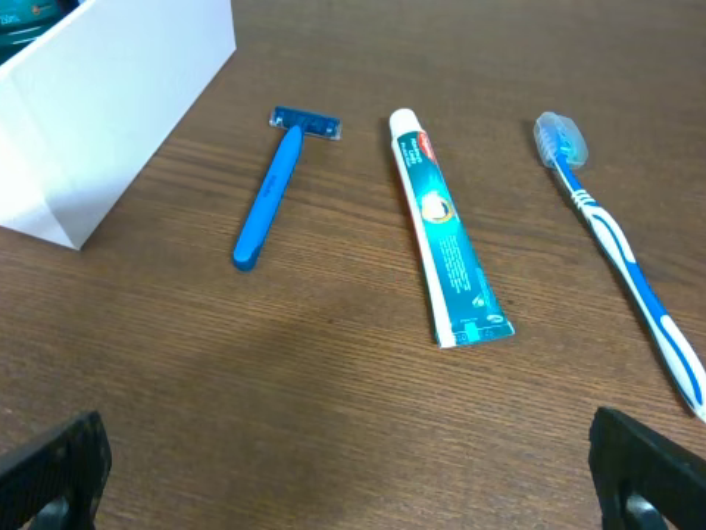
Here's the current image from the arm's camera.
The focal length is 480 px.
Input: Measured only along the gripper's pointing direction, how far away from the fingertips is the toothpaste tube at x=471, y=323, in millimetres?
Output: The toothpaste tube at x=471, y=323: 114mm.
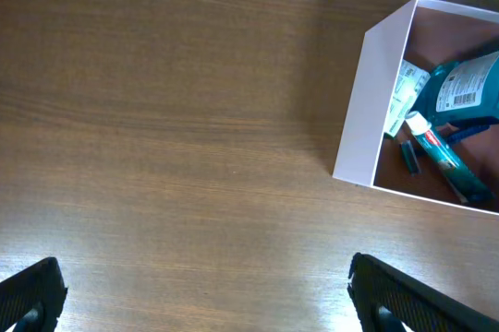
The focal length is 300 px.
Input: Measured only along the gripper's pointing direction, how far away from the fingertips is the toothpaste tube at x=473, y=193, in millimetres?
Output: The toothpaste tube at x=473, y=193: 245mm.
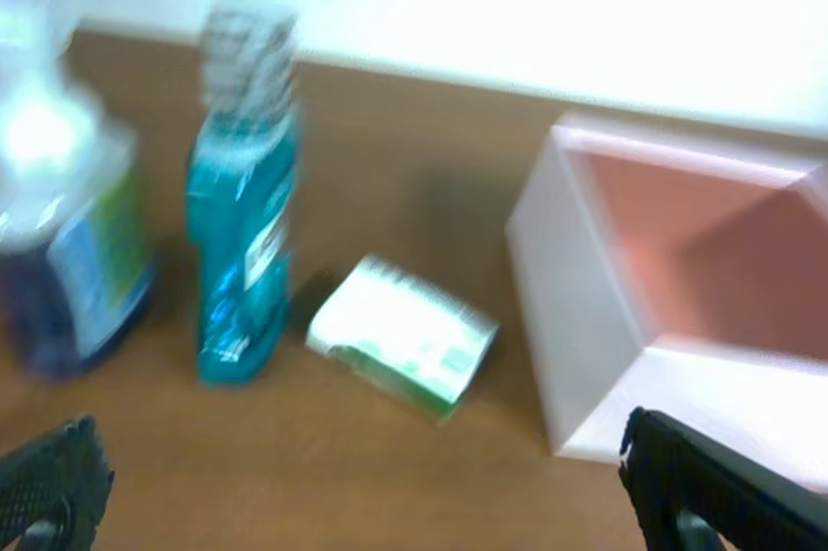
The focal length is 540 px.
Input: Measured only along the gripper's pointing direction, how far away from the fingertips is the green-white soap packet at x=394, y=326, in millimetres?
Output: The green-white soap packet at x=394, y=326: 173mm.
